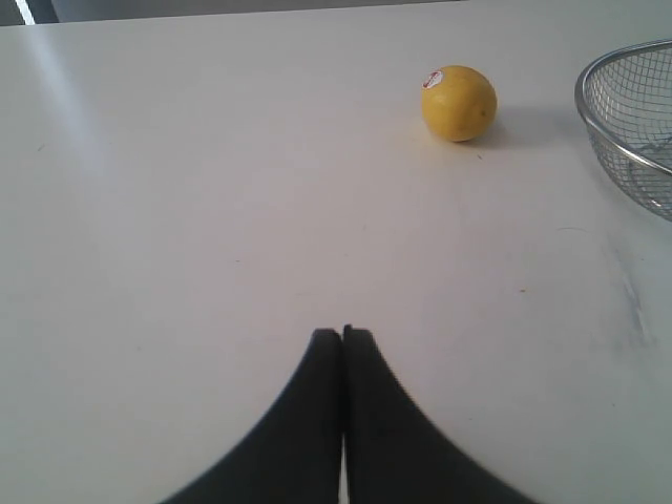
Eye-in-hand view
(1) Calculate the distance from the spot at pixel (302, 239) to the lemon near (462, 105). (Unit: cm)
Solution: ~15.8 cm
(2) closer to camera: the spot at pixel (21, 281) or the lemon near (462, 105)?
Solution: The spot at pixel (21, 281) is closer.
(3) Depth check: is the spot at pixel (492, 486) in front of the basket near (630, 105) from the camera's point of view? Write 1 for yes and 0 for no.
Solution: 1
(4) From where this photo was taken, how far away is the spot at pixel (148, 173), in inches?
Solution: Looks like 15.5 in.
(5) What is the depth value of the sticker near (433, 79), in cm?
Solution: Around 39.9 cm.
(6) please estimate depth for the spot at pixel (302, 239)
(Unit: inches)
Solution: 13.1 in, roughly.
